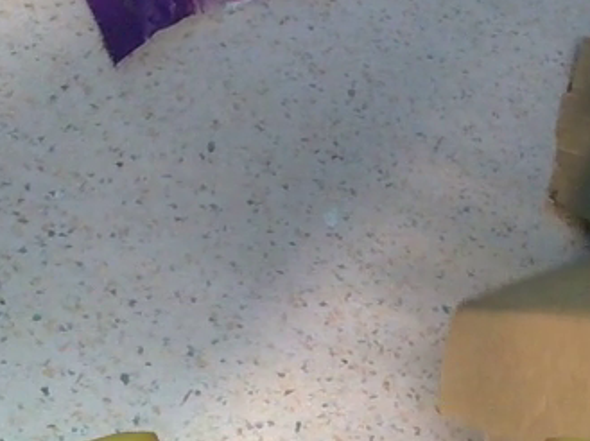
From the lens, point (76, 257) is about 27.1 centimeters away.
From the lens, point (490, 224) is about 36.7 centimeters away.
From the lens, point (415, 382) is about 31.7 centimeters away.
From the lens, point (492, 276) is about 35.7 centimeters away.
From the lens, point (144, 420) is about 26.2 centimeters away.
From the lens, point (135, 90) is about 30.2 centimeters away.
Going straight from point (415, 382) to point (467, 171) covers 12.1 centimeters.
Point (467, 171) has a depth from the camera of 37.2 centimeters.
